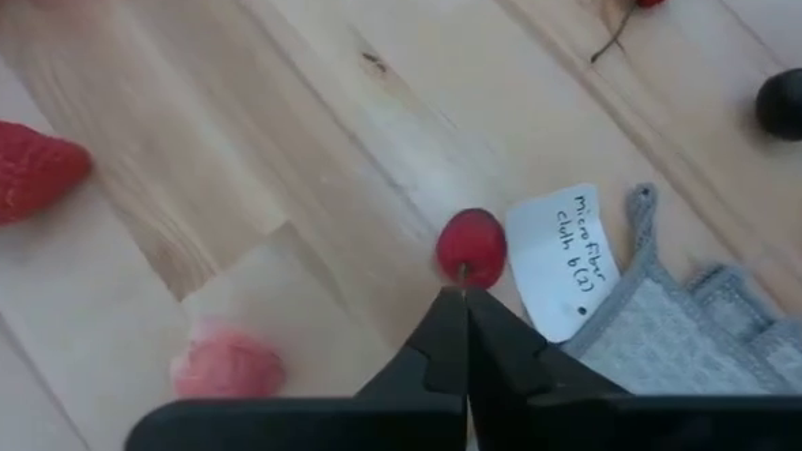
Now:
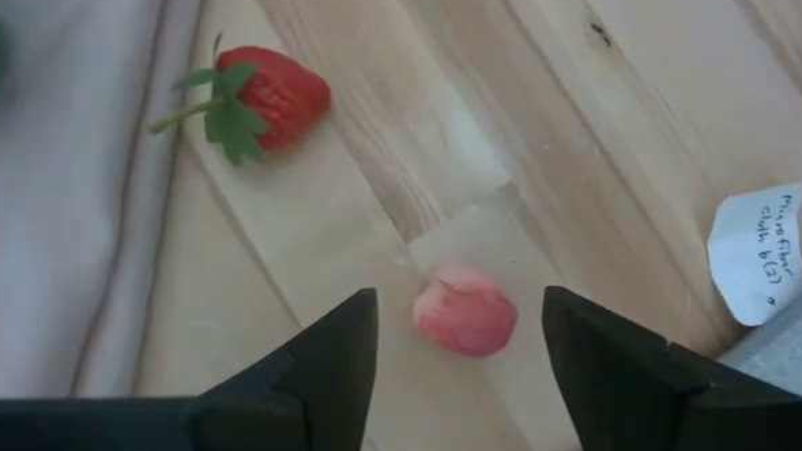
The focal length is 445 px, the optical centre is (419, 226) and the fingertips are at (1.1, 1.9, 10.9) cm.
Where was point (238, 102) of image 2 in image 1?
out of view
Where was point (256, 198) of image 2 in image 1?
[11, 272]
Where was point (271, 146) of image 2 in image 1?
[0, 216]
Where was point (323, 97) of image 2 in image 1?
[79, 159]
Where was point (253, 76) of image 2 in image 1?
out of view
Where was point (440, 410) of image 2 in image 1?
out of view
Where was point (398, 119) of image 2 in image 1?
[166, 173]
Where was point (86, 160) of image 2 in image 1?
out of view
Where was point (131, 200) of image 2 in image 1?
out of view
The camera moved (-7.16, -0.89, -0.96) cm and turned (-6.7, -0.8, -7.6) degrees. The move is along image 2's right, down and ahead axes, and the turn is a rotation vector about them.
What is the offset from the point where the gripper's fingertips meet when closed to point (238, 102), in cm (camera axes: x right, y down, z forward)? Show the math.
Match in image 1: out of view, so can't triangulate
Estimated depth ≈ 12.7 cm
Right of the camera = (x − centre x) × depth ÷ focal length = (238 − 419) × 12.7 ÷ 445 = -5.2 cm
Down from the camera = (y − centre y) × depth ÷ focal length = (102 − 226) × 12.7 ÷ 445 = -3.5 cm
Offset = (right, down, depth) − fingertips = (-5.2, -3.5, 12.7) − (1.1, 1.9, 10.9) = (-6.3, -5.4, 1.8) cm
Would closing now pinch that exact spot? no
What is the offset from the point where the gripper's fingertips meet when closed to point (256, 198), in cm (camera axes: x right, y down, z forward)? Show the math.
Match in image 1: (11, 272)
Lens distortion: small
Corrected for the turn = (11, 272) rotated by (6.7, 0.8, 7.6) degrees = (23, 166)
Disparity in x = 23 − 256 = -233 px
Pixels from centre = 23 − 419 = -396 px
Depth = (focal length × move right − pixels from centre × move ahead) ÷ disparity = (445 × (-7.16) − (-396) × (-0.96)) ÷ (-233) = (-3186.2 − 380.16) ÷ (-233) = -3566.36 ÷ (-233) = 15.3 cm
Right of the camera = (x − centre x) × depth ÷ focal length = (256 − 419) × 15.3 ÷ 445 = -5.6 cm
Down from the camera = (y − centre y) × depth ÷ focal length = (198 − 226) × 15.3 ÷ 445 = -1.0 cm
Offset = (right, down, depth) − fingertips = (-5.6, -1.0, 15.3) − (1.1, 1.9, 10.9) = (-6.7, -2.9, 4.4) cm
Would closing now pinch that exact spot? no
